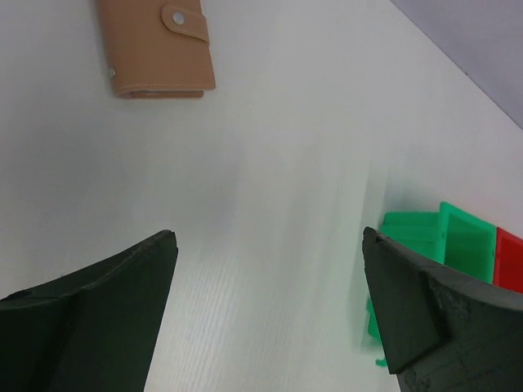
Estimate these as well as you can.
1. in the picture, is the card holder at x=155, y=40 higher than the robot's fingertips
Yes.
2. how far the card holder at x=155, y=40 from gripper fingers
That's about 7.1 inches.
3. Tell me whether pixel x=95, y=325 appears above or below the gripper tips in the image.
Pixel x=95, y=325 appears below the gripper tips in the image.
